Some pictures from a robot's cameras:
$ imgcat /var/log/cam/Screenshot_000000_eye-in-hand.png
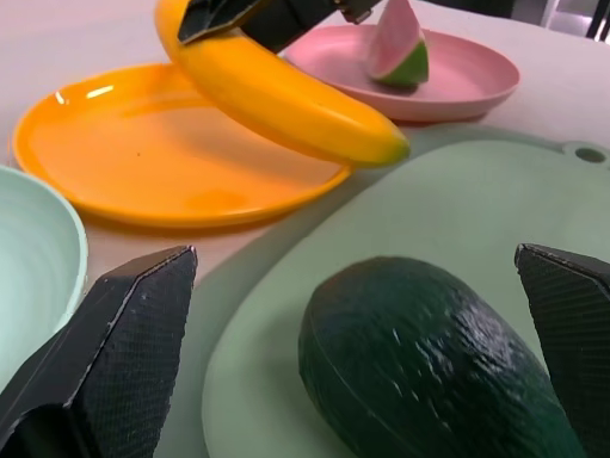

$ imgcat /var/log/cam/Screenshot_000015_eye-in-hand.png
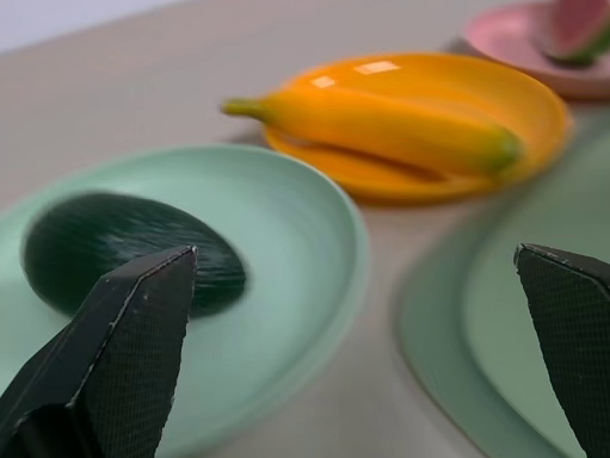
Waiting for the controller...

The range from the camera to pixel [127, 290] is seven centimetres.
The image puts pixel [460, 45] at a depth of forty-four centimetres.
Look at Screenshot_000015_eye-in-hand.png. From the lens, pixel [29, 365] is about six centimetres away.
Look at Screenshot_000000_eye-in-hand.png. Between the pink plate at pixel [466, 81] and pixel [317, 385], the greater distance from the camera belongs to the pink plate at pixel [466, 81].
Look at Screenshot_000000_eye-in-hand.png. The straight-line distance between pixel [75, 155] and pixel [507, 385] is twenty-five centimetres.
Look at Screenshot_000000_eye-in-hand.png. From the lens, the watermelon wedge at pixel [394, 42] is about thirty-seven centimetres away.
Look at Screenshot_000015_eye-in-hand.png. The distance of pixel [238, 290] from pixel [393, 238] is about eight centimetres.
